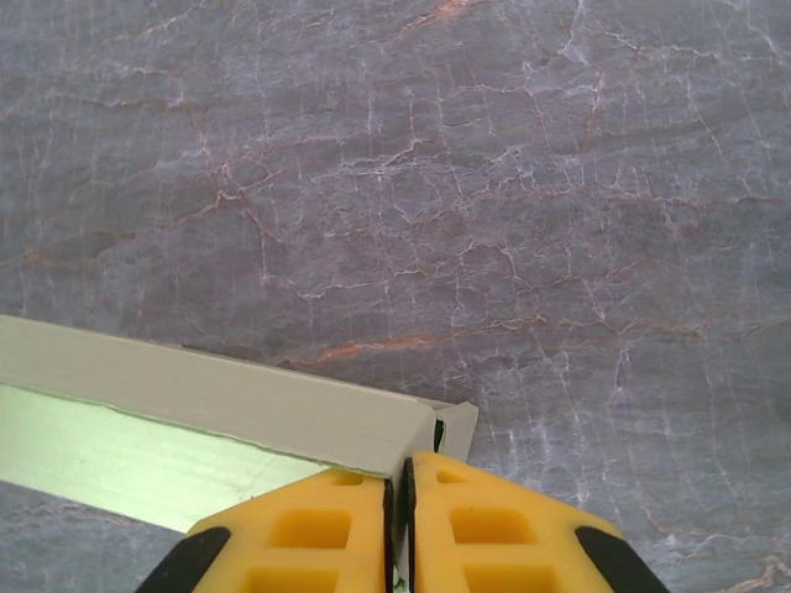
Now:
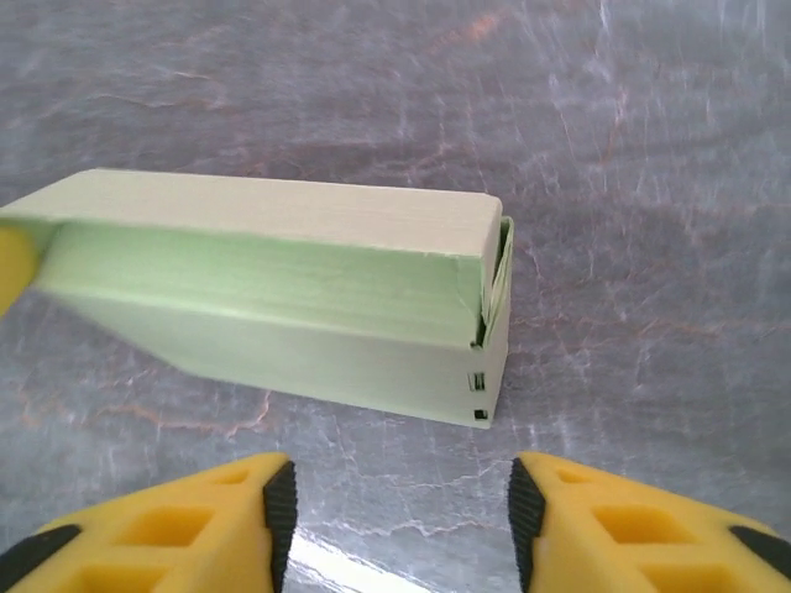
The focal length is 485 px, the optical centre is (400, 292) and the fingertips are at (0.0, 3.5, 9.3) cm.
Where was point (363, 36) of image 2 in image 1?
[327, 23]
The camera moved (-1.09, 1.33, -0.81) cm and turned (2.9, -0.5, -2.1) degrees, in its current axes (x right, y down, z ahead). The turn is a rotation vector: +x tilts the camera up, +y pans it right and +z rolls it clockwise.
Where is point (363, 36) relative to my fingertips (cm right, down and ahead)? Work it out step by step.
In image 1: (327, 23)
Lens distortion: small
Without the rotation = (327, 23) rotated by (-2.9, 0.5, 2.1) degrees = (342, 52)
Shift in x = 342 − 363 = -21 px
Pixels from centre = 342 − 400 = -58 px
Depth = (focal length × move right − pixels from centre × move ahead) ÷ shift = (485 × (-1.09) − (-58) × (-0.81)) ÷ (-21) = (-528.65 − 46.98) ÷ (-21) = -575.63 ÷ (-21) = 27.4 cm
Right of the camera = (x − centre x) × depth ÷ focal length = (363 − 400) × 27.4 ÷ 485 = -2.1 cm
Down from the camera = (y − centre y) × depth ÷ focal length = (36 − 292) × 27.4 ÷ 485 = -14.5 cm
From the fingertips = (right, down, depth) − fingertips = (-2.1, -14.5, 27.4) − (0.0, 3.5, 9.3) = (-2.1, -18.0, 18.1) cm
Is that point where the fingertips would close? no
